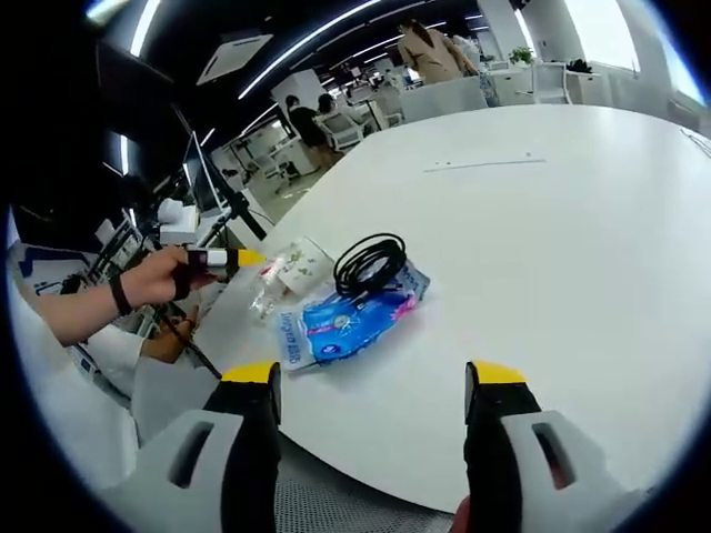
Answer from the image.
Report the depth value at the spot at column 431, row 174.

49.1 centimeters.

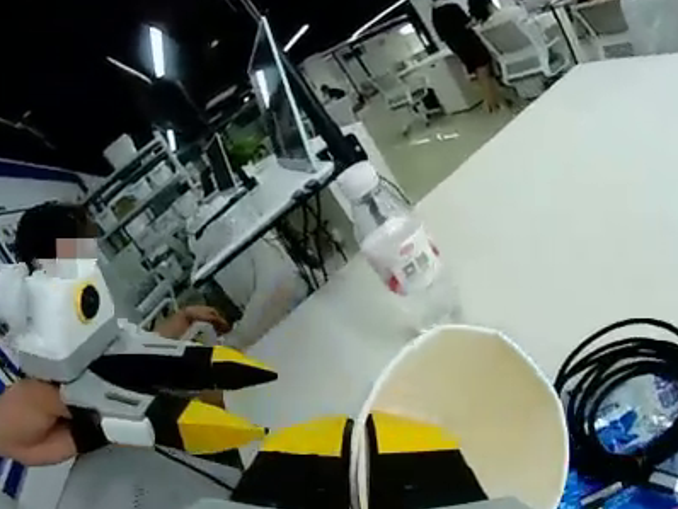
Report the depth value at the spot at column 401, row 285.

29.6 centimeters.

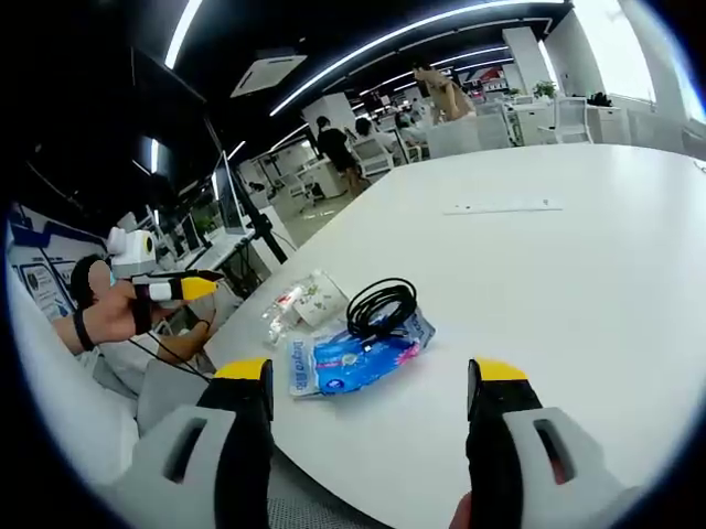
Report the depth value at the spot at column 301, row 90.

386.9 centimeters.

